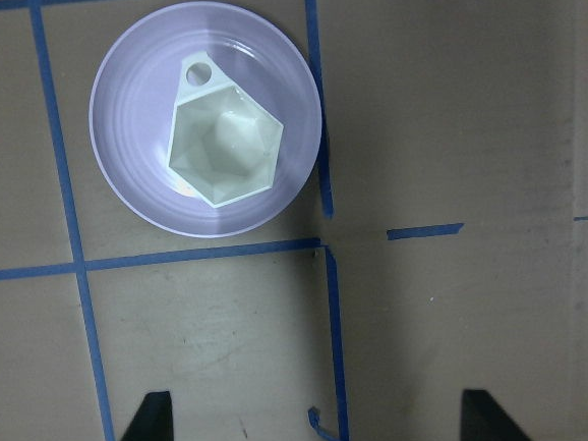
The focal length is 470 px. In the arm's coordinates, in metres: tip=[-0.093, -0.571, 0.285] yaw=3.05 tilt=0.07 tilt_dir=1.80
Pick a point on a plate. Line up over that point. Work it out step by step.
Plate: at (135, 81)
Where the gripper would land: (289, 234)
Gap right in the image ≈ -0.134 m
Gap up in the image ≈ 0.141 m
Image right, in the arm's axes = (cos(yaw), sin(yaw)) = (cos(3.05), sin(3.05)) = (-0.996, 0.091)
Image up, in the arm's axes = (-sin(yaw), cos(yaw)) = (-0.091, -0.996)
Move = gap right × image right + gap up × image up = -0.134 × (-0.996, 0.091) + 0.141 × (-0.091, -0.996) = (0.121, -0.153) m
Goal = tip + move = (-0.093, -0.571) + (0.121, -0.153) = (0.028, -0.724) m
Distance to move = √(0.121² + (-0.153)²) = 0.195 m
Lined up already (within 0.02 m)? 0.195 ≥ 0.02, so no
